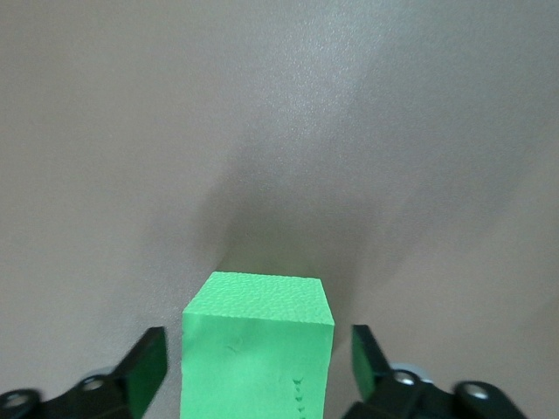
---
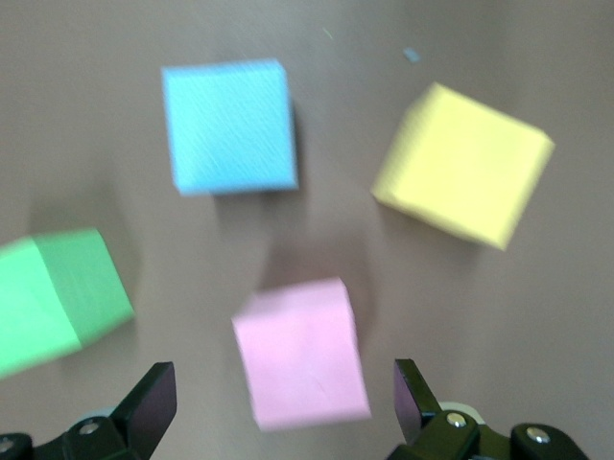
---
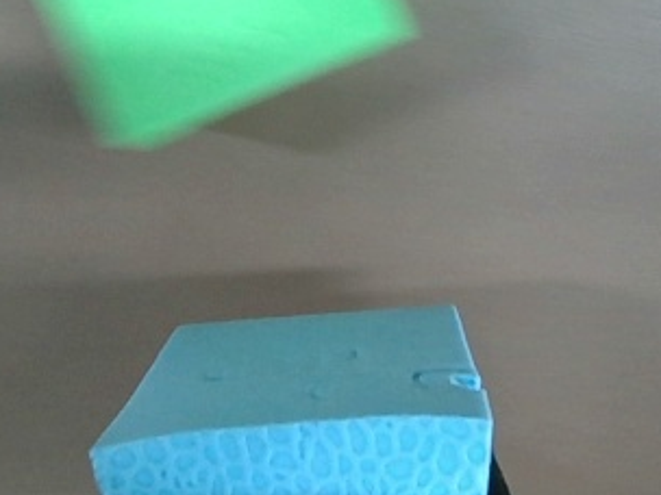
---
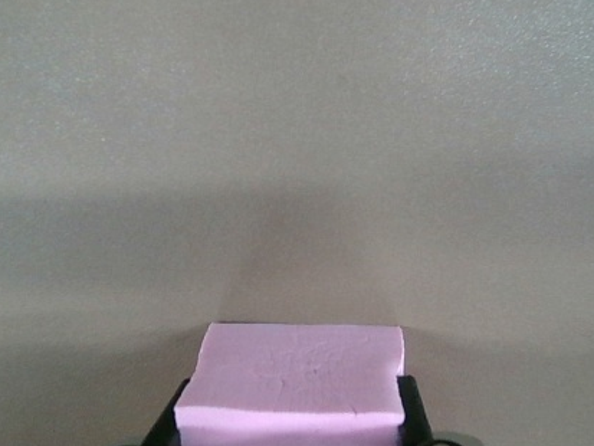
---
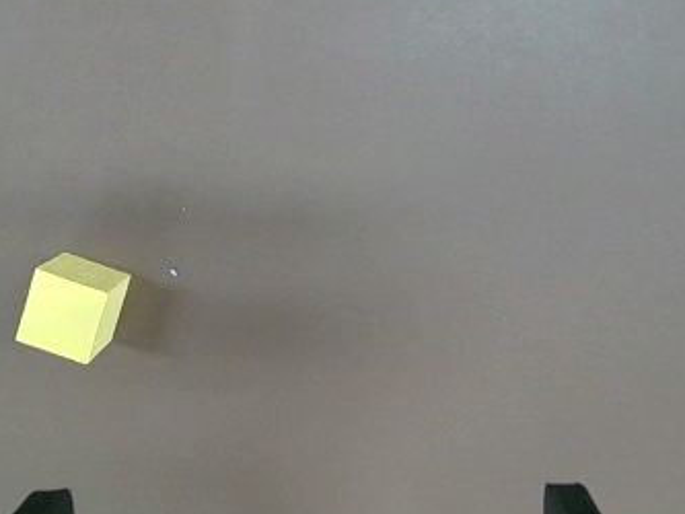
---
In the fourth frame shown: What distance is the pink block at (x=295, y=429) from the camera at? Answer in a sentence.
The distance from the camera to the pink block at (x=295, y=429) is 0.127 m.
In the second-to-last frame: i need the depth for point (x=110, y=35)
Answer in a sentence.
Relative to the camera, point (x=110, y=35) sits at a depth of 0.174 m.
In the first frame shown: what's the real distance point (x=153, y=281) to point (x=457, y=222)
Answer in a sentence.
A string stretched from point (x=153, y=281) to point (x=457, y=222) would measure 0.171 m.
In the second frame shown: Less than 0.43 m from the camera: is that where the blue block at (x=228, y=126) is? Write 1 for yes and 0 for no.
1
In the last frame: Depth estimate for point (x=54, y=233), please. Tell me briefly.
Measured from the camera, point (x=54, y=233) is 0.674 m away.
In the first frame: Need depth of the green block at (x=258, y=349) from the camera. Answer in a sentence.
The green block at (x=258, y=349) has a depth from the camera of 0.133 m.
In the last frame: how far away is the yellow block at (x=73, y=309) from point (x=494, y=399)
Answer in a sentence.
The Euclidean distance from point (x=494, y=399) to the yellow block at (x=73, y=309) measures 0.353 m.
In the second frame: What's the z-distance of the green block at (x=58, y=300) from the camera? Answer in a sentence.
The camera depth at the green block at (x=58, y=300) is 0.202 m.
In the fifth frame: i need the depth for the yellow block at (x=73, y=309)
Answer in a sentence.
Relative to the camera, the yellow block at (x=73, y=309) sits at a depth of 0.623 m.
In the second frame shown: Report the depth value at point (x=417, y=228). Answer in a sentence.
The estimated depth of point (x=417, y=228) from the camera is 0.248 m.
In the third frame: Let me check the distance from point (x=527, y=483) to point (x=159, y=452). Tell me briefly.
Going straight from point (x=527, y=483) to point (x=159, y=452) covers 0.147 m.
